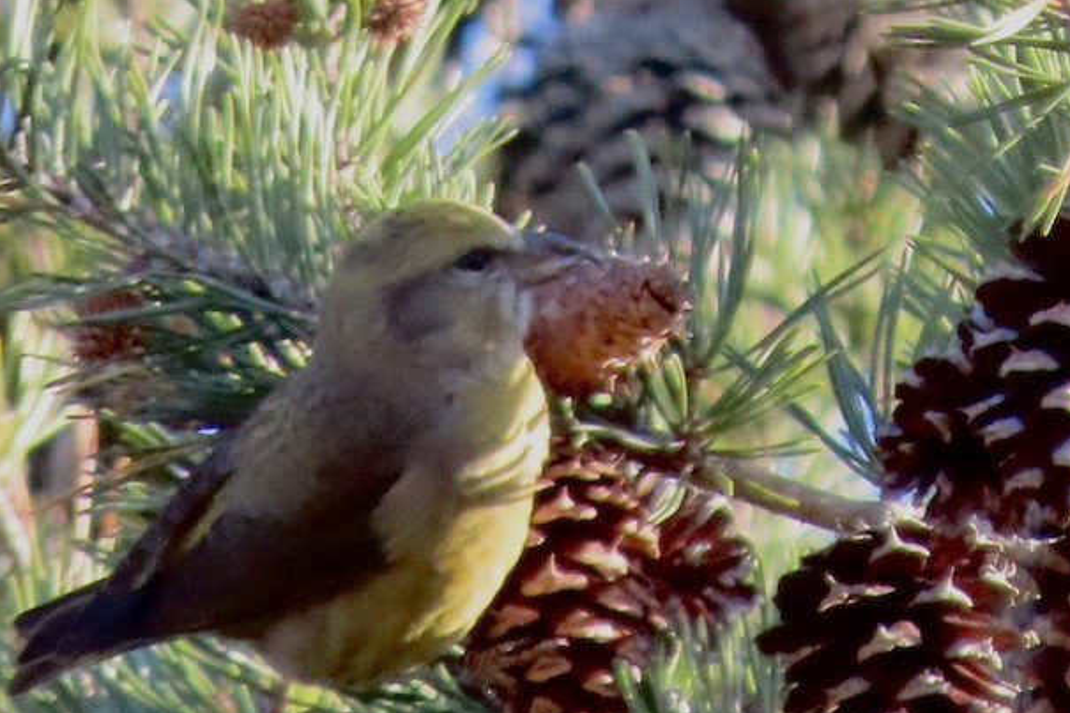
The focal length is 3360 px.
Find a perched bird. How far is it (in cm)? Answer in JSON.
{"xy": [351, 475], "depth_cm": 86.2}
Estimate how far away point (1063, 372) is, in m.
0.623
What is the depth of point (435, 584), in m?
0.782
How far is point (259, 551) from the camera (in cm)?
84.3
